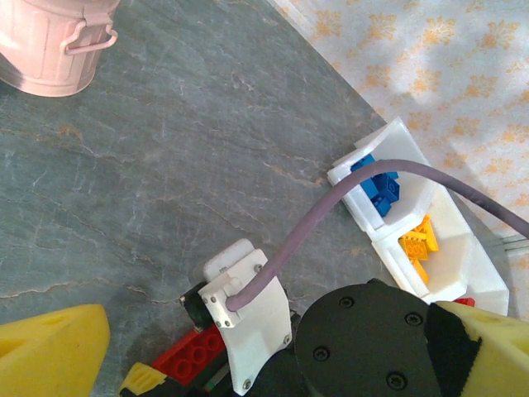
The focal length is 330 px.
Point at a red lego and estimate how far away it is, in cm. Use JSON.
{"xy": [195, 351], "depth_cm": 26.5}
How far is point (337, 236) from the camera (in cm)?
45.4
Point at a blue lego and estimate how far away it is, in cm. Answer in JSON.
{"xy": [388, 188], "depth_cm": 50.3}
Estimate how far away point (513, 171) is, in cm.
73.2
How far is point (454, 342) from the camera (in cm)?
7.7
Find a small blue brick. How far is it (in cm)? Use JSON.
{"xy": [381, 203], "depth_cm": 49.2}
